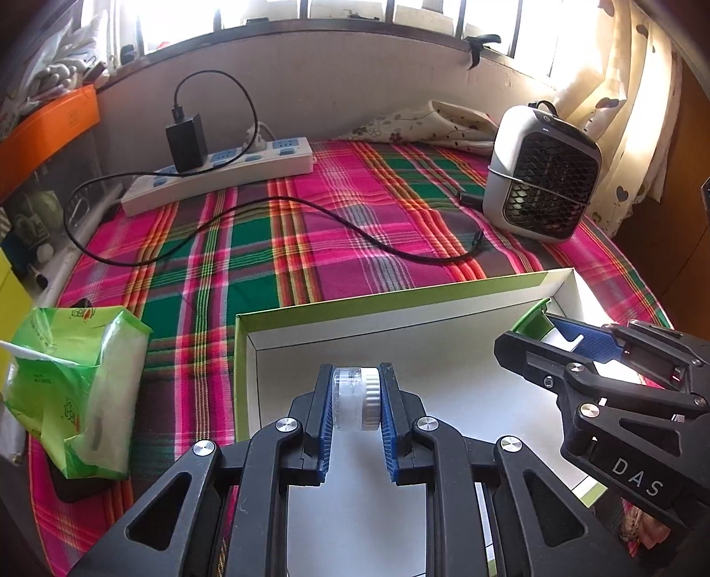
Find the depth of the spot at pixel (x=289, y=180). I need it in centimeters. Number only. 28.3
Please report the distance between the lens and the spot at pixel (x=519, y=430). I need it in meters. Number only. 0.126
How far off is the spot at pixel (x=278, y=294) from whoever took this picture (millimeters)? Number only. 180
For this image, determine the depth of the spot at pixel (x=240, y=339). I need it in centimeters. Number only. 12.1
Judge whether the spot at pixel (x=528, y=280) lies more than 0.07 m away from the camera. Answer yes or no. Yes
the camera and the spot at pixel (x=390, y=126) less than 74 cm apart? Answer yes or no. Yes
